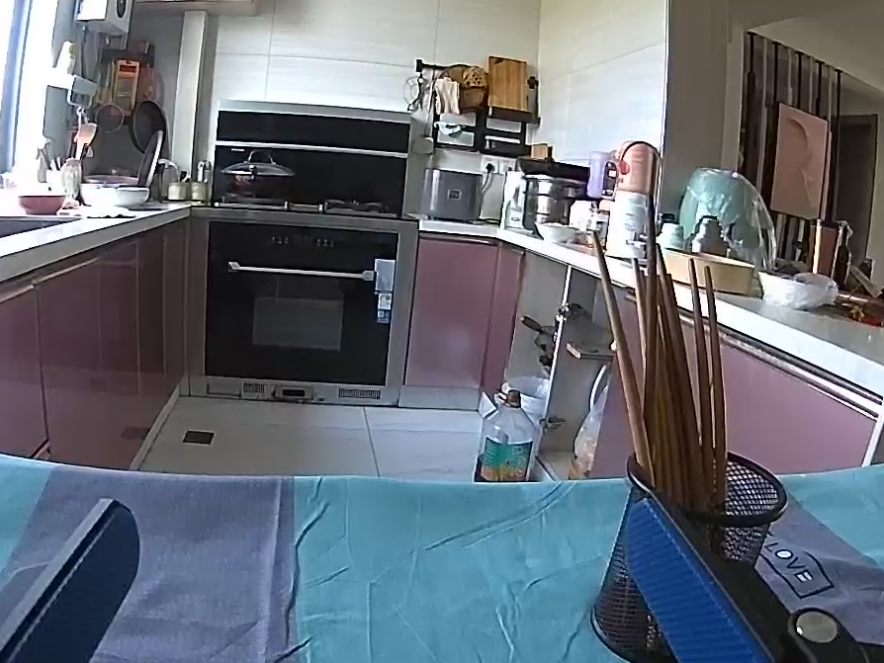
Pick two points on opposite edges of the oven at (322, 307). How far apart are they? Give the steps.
Actual size ≈ 85.6 cm
Endpoints: (199, 300), (409, 313)
Size in pixels = √((409 − 199)² + (313 − 300)²) = 210 px
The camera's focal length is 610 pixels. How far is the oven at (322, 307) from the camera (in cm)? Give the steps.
Distance = focal length × actual size ÷ size in pixels = 610 × 85.6 ÷ 210 = 248.6 cm
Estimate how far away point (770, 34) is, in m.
2.84
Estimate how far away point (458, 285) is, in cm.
247.5
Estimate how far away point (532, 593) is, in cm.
33.7
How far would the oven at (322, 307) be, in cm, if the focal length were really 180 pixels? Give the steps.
Distance = focal length × actual size ÷ size in pixels = 180 × 85.6 ÷ 210 = 73.4 cm
